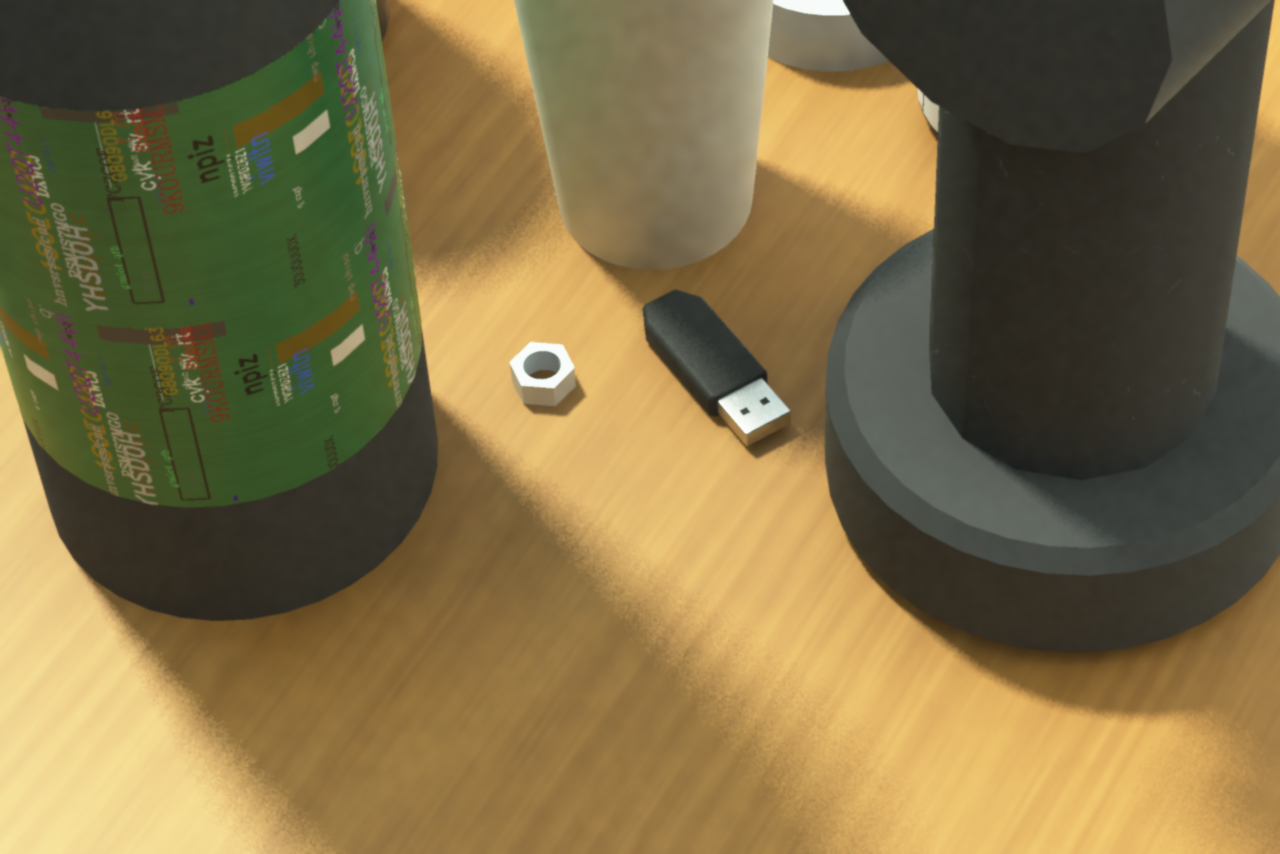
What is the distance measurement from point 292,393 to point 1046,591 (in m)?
0.159

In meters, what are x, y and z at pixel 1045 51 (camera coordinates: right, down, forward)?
(0.070, -0.065, 0.555)

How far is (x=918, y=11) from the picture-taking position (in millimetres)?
571

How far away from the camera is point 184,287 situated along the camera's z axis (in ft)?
2.010

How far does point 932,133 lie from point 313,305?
20.5cm

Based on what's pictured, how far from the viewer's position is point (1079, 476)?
2.180ft

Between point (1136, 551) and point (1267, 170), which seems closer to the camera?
point (1136, 551)

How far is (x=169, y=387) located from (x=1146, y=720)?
21.2 centimetres

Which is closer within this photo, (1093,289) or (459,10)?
(1093,289)

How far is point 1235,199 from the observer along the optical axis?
0.624m

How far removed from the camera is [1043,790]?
659 mm

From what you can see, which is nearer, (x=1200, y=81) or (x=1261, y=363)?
(x=1200, y=81)

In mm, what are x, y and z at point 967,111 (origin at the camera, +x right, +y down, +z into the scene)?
(59, -57, 580)

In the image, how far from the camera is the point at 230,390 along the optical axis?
0.638 metres

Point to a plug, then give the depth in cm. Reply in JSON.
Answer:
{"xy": [713, 365], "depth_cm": 72.6}

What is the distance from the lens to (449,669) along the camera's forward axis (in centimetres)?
68.5

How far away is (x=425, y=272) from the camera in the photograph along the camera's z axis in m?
0.757

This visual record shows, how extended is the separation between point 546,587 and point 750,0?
134mm
